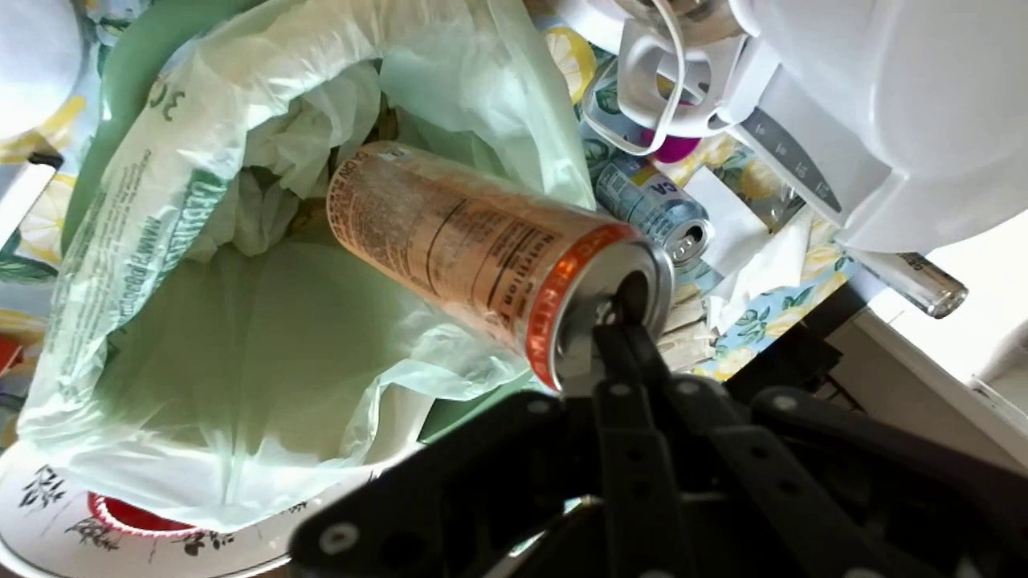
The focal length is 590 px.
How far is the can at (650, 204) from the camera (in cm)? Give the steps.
Real size ≈ 12.3 cm
Endpoints: (606, 167), (705, 250)
Size in the image = √((705 - 606)² + (250 - 167)²) = 129 px
Depth = focal length × real size / size in the image = 590 × 12.3 / 129 = 56.3 cm
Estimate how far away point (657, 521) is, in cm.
8.1
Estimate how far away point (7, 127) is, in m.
0.35
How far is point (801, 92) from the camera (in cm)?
33.0
